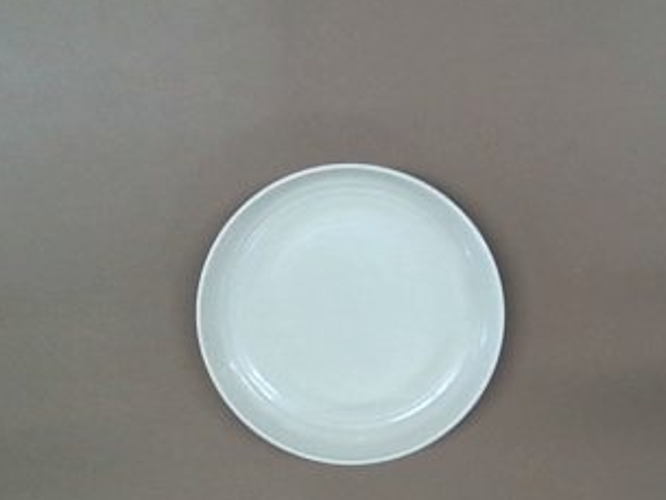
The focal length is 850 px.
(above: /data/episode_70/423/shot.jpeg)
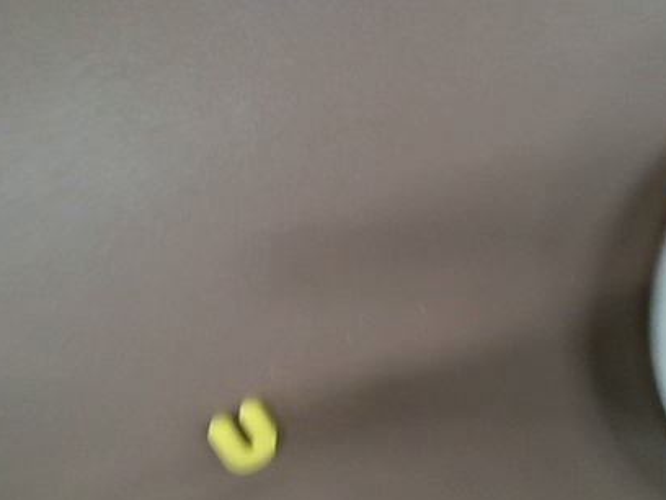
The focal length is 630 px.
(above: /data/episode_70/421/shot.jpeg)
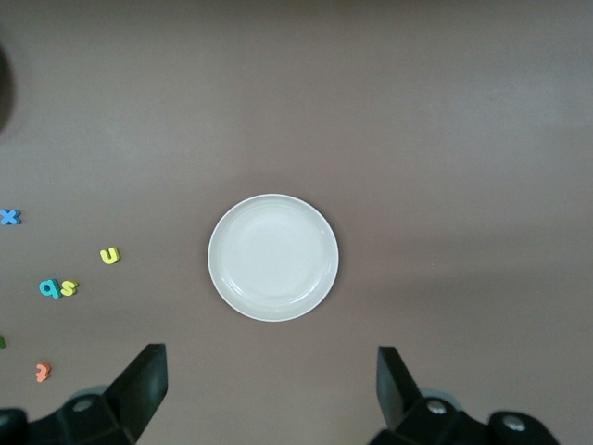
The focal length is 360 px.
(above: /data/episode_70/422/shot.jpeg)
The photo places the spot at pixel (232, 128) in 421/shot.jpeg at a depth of 24.8 cm.
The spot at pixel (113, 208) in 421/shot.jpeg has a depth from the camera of 25.1 cm.
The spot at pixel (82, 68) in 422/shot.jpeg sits 53.5 cm from the camera.
